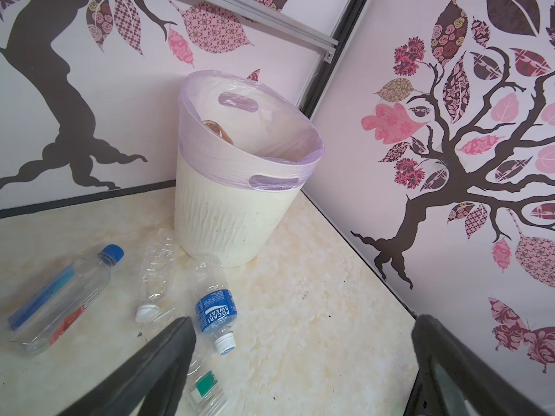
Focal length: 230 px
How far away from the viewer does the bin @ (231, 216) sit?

Its depth is about 41.8 cm.

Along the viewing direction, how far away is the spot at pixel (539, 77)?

It's about 41.1 cm away.

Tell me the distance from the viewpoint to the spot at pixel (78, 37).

Roughly 39.0 cm.

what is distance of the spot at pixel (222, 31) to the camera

Estimated at 50.5 cm.

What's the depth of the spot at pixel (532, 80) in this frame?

I'd say 42.0 cm.

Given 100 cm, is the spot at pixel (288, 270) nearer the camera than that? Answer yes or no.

yes

